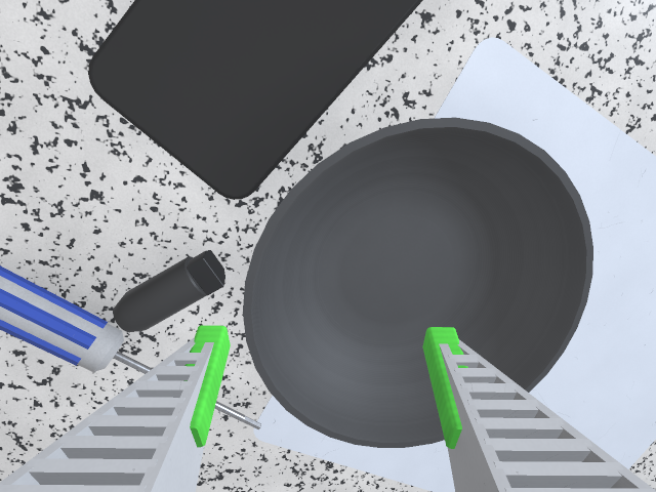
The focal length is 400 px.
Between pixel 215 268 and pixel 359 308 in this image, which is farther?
pixel 359 308

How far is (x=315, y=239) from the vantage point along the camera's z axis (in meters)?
0.172

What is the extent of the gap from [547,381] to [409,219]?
0.456 ft

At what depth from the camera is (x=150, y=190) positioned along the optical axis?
0.163 m

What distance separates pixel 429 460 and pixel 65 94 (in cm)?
26.1

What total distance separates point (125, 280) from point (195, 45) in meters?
0.101

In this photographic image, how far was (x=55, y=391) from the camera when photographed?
0.187 m

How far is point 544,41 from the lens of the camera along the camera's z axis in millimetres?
167

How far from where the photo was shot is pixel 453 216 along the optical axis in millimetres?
183

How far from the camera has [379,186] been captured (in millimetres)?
169

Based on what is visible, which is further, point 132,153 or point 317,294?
point 317,294

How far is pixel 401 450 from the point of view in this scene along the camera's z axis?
23.3 cm

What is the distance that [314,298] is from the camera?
183 mm

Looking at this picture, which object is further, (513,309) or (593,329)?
(593,329)

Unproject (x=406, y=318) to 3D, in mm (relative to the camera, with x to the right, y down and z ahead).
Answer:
(39, 36, 198)

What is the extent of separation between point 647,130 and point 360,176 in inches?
5.66

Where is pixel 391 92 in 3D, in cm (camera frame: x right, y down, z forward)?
(2.6, -6.4, 16.5)
